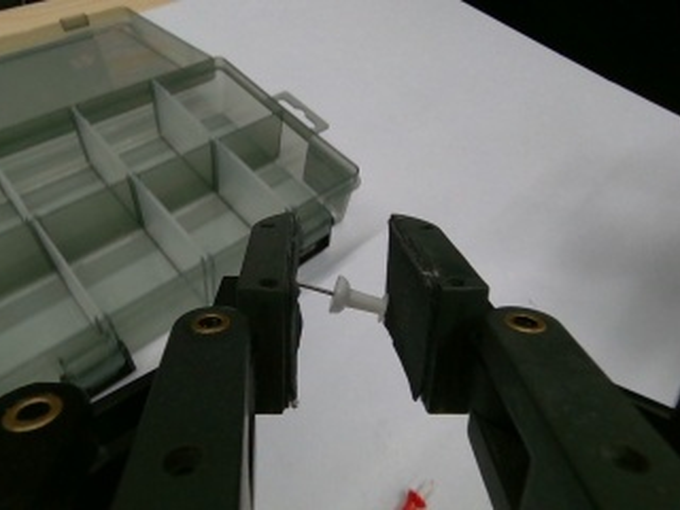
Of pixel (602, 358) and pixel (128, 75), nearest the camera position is pixel (602, 358).
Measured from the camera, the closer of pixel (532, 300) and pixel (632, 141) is pixel (532, 300).
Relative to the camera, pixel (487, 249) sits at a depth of 11.2 inches.
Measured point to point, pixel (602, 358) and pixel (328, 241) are 6.3 inches apart.
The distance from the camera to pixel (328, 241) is 10.0 inches.
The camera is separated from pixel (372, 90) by 14.4 inches.
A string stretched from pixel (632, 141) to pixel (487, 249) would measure 7.7 inches.
